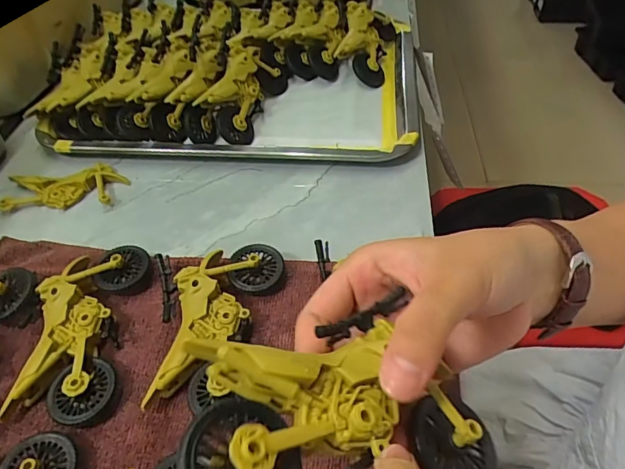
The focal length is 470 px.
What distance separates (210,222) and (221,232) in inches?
0.57

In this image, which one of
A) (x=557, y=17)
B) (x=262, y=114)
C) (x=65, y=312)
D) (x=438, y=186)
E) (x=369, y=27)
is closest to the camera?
(x=65, y=312)

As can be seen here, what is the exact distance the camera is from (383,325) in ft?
0.63

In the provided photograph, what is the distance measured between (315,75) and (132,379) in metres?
0.34

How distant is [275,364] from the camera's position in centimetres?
15.7

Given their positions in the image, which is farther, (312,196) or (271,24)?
(271,24)

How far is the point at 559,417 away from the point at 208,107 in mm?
369

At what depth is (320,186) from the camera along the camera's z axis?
388 mm

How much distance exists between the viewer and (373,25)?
0.50m

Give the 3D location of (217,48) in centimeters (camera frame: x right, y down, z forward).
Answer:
(-8.6, -16.9, 42.1)

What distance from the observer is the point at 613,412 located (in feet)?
0.82

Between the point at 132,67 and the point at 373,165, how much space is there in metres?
0.24

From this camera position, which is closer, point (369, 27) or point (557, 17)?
point (369, 27)

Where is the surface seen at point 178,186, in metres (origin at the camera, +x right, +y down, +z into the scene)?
(-0.113, -0.041, 0.394)

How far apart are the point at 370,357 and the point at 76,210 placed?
11.67 inches

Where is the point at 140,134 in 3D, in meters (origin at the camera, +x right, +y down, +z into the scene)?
(-0.150, -0.087, 0.406)

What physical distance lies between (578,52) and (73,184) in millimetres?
2316

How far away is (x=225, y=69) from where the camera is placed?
0.42 metres

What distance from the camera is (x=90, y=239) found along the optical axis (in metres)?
0.35

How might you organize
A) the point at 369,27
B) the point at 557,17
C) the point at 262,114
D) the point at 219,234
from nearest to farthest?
the point at 219,234
the point at 262,114
the point at 369,27
the point at 557,17

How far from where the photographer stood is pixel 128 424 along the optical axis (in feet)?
0.84

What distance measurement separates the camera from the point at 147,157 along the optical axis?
16.27 inches

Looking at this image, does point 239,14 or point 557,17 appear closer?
point 239,14
